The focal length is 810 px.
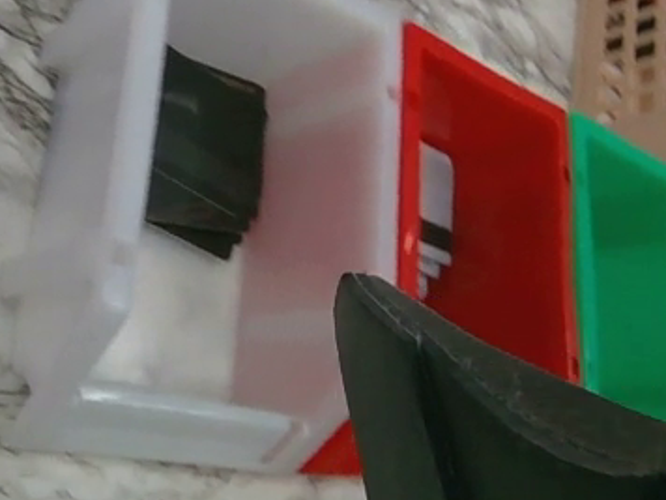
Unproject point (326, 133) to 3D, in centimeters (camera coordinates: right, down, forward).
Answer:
(-0.4, -4.8, 33.8)

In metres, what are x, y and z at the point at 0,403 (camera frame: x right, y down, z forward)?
(-0.116, 0.055, 0.272)

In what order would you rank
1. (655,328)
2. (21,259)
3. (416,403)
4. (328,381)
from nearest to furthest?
1. (416,403)
2. (21,259)
3. (328,381)
4. (655,328)

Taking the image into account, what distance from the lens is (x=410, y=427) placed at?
113 millimetres

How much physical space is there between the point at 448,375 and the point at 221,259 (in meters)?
0.256

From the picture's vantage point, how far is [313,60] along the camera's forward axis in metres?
0.346

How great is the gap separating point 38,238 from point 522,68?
1.236 ft

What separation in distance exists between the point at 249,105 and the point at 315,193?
5.3 centimetres

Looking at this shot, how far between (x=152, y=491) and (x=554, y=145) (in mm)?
243

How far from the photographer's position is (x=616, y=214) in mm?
492

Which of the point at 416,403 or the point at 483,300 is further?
the point at 483,300

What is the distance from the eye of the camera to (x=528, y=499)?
0.082 metres

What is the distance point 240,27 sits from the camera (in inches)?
12.57

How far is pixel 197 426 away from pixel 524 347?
6.94 inches

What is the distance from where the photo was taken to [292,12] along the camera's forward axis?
0.310 m

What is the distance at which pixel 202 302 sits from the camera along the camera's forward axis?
0.341m

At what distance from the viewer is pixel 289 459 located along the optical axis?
0.316m

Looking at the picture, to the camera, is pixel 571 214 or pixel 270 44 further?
pixel 571 214

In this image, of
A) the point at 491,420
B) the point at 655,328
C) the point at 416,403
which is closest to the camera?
the point at 491,420

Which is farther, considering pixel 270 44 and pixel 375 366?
pixel 270 44

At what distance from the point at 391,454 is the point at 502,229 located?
0.309 metres

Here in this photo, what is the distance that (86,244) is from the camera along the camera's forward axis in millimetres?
229

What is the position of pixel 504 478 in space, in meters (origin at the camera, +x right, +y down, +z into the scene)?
(0.016, 0.022, 0.087)
